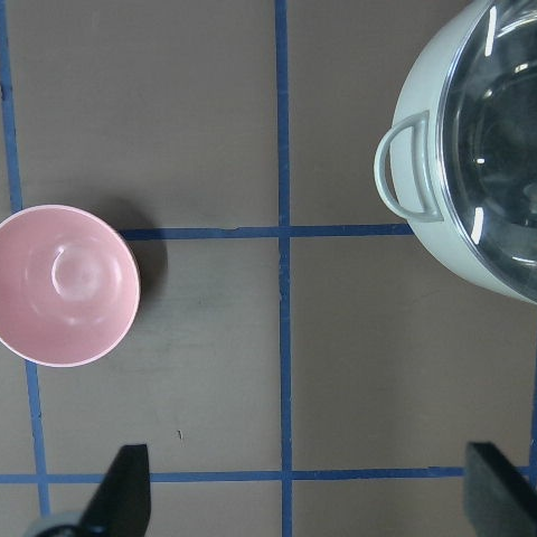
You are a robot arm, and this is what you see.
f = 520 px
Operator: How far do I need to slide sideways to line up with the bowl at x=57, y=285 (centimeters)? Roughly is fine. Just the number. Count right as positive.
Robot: -20
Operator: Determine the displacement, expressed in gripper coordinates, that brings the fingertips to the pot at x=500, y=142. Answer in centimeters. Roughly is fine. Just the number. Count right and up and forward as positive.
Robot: [17, 13, 26]
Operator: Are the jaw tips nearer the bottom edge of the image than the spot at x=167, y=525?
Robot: Nope
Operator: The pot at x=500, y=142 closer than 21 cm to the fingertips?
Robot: Nope
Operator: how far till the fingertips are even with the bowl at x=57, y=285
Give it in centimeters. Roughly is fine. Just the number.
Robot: 31
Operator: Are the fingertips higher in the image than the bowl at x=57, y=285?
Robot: Nope
